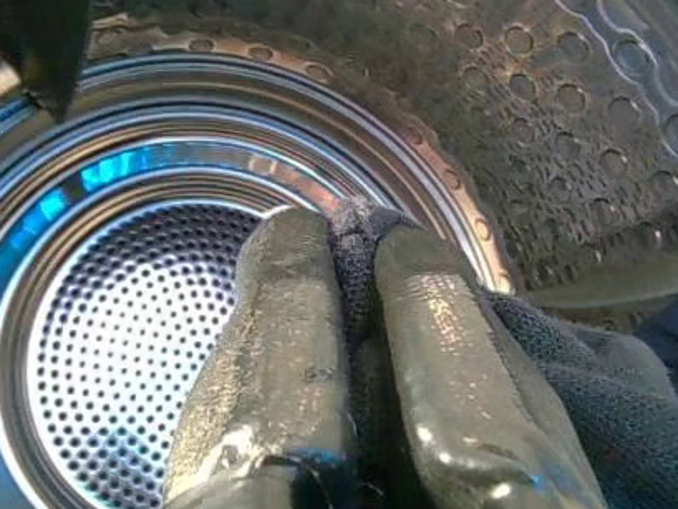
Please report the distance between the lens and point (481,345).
approx. 6.5 centimetres
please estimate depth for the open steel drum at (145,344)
approx. 64.4 centimetres
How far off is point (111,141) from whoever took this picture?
approx. 62.7 centimetres
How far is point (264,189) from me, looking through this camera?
approx. 68.1 centimetres
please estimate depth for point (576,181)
approx. 51.5 centimetres
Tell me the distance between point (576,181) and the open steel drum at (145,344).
approx. 41.1 centimetres
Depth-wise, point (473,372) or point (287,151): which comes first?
point (473,372)
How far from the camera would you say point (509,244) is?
approx. 64.1 centimetres
